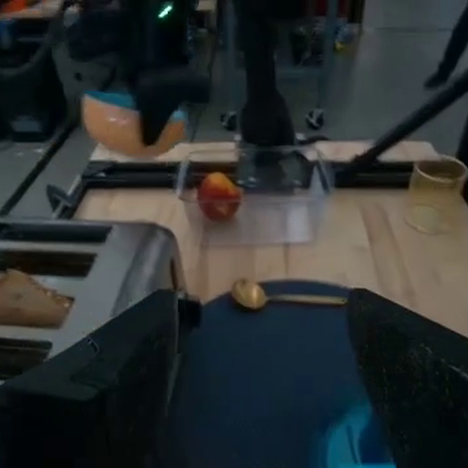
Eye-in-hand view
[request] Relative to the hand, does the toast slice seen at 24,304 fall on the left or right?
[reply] left
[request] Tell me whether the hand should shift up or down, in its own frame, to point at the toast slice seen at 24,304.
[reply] down
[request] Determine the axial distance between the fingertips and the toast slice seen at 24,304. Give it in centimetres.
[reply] 23.2
